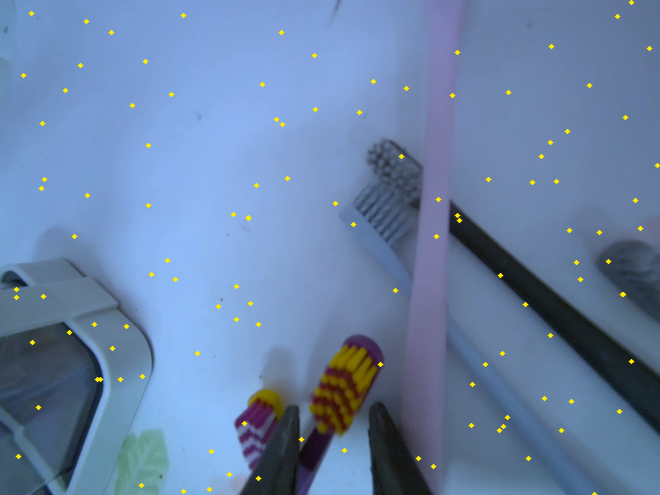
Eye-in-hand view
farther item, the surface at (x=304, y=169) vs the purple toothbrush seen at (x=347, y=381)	the surface at (x=304, y=169)
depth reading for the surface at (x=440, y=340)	83 millimetres
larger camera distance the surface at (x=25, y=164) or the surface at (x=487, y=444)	the surface at (x=25, y=164)
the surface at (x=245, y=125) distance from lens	109 millimetres
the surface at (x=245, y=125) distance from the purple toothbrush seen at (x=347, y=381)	93 millimetres
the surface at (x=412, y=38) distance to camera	88 millimetres
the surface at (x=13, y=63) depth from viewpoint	151 millimetres
